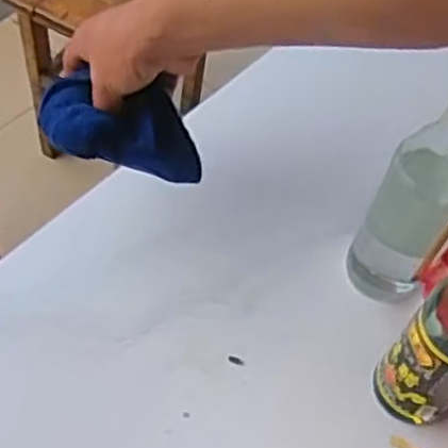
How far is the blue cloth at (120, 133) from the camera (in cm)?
56.4
